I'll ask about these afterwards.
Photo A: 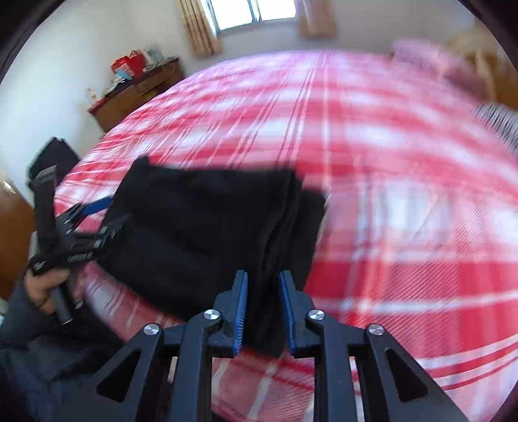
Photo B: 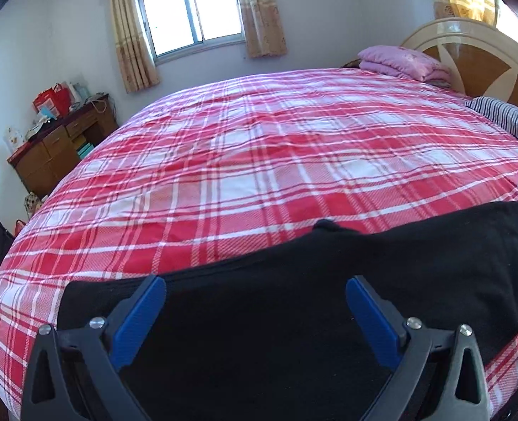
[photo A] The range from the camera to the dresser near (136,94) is 56.6 inches.
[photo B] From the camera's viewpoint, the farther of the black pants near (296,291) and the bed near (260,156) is the bed.
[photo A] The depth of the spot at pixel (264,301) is 5.0 inches.
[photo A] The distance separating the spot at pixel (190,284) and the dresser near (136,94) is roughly 89.1 inches.
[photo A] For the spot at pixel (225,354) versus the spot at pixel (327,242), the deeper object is the spot at pixel (327,242).
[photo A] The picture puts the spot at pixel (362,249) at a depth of 5.7 inches.
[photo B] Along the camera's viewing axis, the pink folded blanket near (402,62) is 31.9 inches out.
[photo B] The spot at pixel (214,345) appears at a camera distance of 4.8 inches.
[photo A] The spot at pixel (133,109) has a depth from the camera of 58.0 inches.
